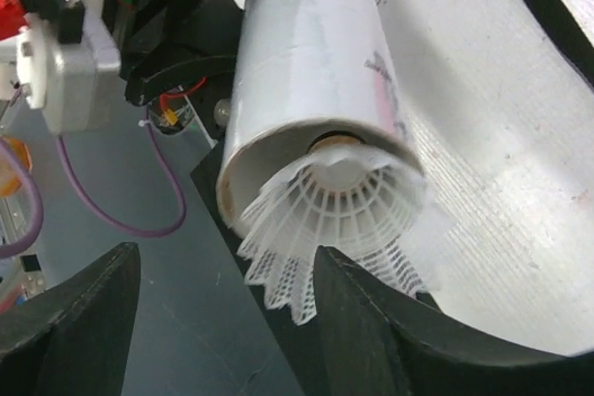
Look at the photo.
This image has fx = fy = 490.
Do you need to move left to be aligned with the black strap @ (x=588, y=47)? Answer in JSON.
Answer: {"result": false}
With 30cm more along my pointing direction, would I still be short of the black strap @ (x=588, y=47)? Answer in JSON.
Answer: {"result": false}
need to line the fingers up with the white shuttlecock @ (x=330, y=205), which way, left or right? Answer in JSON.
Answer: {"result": "right"}
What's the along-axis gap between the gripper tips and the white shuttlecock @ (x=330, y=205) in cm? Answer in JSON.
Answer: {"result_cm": 2.1}
